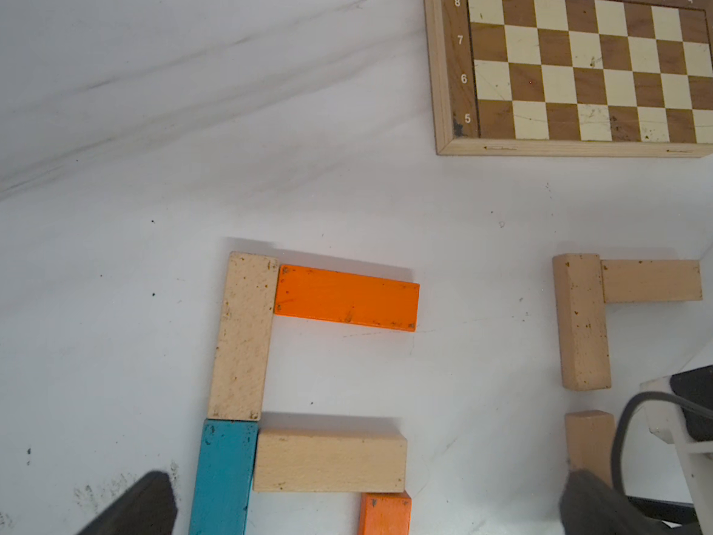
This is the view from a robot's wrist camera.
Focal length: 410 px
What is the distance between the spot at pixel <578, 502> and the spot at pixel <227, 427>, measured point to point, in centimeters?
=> around 19.0 centimeters
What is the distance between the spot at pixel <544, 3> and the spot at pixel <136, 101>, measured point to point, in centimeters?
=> around 28.2 centimeters
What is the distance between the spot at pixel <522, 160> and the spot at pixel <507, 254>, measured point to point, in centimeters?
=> around 6.9 centimeters
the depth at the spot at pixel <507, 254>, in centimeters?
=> around 29.1 centimeters
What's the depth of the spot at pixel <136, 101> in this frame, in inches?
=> around 10.0 inches
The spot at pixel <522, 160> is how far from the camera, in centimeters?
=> around 30.2 centimeters
